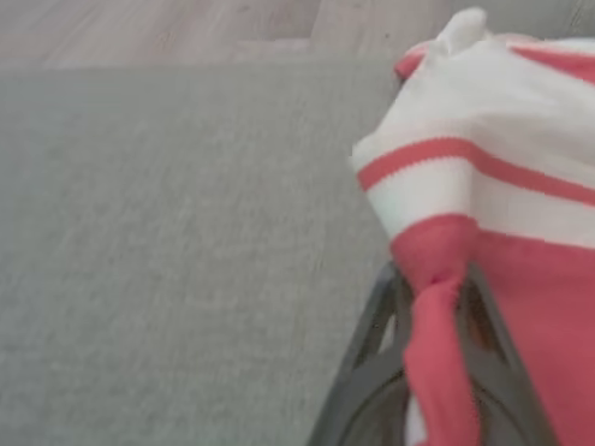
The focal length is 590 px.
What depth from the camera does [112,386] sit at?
0.467ft

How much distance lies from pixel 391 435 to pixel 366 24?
1.119 m

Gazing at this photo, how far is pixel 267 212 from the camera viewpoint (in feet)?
0.592

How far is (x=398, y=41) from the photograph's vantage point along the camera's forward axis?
3.433 ft

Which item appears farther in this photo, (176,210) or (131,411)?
(176,210)

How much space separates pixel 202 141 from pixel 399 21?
0.988 m

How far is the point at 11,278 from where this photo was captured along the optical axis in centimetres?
17.9

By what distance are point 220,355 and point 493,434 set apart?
8.5cm

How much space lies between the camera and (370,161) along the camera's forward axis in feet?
0.376

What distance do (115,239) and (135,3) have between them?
4.002 ft

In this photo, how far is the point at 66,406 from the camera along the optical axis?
14.1cm

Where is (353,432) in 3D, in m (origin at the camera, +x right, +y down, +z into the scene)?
(0.007, 0.026, 0.072)

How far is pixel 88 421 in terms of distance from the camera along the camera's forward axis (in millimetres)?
137

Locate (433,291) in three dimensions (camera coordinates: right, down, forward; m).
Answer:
(0.021, 0.011, 0.088)

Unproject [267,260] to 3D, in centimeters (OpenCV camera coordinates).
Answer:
(-0.7, 1.0, 16.4)

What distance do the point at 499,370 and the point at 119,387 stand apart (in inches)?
3.78

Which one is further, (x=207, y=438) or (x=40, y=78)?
(x=40, y=78)

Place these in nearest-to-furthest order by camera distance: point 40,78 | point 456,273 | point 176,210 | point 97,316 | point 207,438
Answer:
point 456,273, point 207,438, point 97,316, point 176,210, point 40,78

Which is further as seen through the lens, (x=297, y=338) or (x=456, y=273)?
(x=297, y=338)

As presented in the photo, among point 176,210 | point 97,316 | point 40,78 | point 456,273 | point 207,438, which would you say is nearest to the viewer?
point 456,273

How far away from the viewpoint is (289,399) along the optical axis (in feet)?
0.425

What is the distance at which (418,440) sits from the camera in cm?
7.2

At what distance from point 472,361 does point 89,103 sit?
22.3cm
